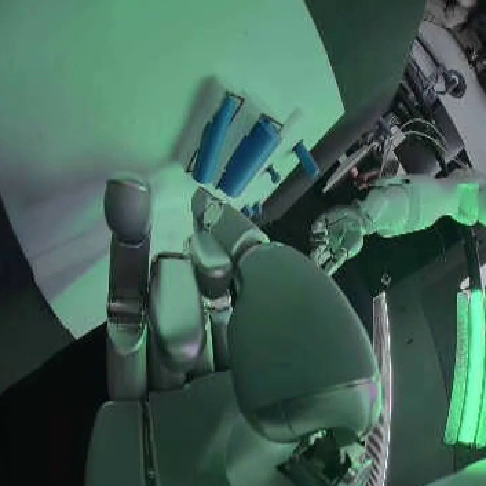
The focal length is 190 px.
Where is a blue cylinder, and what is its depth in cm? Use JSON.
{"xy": [262, 138], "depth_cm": 13.0}
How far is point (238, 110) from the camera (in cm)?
11.2
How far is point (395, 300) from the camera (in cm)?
207.9
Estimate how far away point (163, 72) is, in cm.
7.0
